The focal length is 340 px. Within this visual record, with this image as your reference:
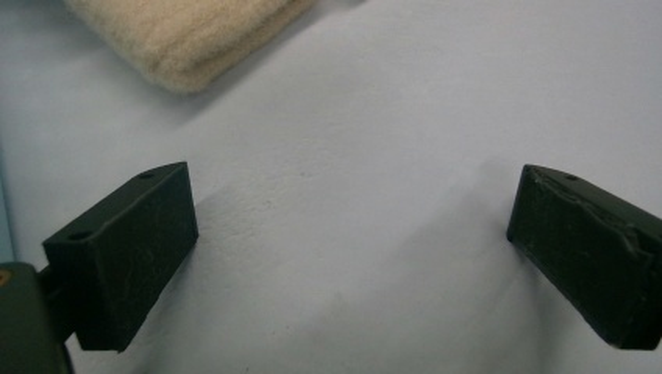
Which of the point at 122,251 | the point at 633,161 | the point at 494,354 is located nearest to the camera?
the point at 122,251

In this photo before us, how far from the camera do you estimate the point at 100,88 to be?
120 mm

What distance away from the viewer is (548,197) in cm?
7.3

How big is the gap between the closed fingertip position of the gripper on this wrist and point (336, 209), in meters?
0.01

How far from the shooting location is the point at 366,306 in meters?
0.09

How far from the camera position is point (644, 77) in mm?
126

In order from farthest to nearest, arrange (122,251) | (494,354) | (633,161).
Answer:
(633,161) → (494,354) → (122,251)

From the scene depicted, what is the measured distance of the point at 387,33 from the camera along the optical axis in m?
0.13

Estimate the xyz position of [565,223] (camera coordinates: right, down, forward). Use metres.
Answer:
(0.048, 0.007, 0.069)

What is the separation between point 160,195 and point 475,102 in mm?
105

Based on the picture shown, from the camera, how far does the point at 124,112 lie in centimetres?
11.6

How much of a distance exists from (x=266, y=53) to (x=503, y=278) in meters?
0.11

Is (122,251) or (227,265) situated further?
(227,265)

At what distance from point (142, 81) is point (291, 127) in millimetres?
57

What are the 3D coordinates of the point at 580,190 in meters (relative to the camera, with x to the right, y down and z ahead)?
(0.051, 0.001, 0.069)

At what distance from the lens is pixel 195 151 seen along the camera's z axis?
11.0cm

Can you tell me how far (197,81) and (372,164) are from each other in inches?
2.48

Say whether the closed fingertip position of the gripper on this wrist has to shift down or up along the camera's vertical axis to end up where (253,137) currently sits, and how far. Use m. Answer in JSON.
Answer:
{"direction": "up", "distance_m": 0.018}

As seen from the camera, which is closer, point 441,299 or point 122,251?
point 122,251

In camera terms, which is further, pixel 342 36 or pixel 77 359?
pixel 342 36

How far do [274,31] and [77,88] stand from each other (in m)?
0.07

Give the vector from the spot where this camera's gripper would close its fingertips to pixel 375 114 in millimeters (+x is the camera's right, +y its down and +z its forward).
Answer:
(5, -27, 5)

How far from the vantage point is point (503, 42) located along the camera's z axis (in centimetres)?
13.1

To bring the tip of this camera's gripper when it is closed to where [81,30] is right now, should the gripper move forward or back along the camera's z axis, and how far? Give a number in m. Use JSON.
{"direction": "forward", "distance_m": 0.019}

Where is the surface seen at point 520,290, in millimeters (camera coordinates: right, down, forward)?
(53, 29, 94)

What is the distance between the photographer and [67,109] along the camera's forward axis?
0.380 ft

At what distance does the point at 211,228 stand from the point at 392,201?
0.06 m
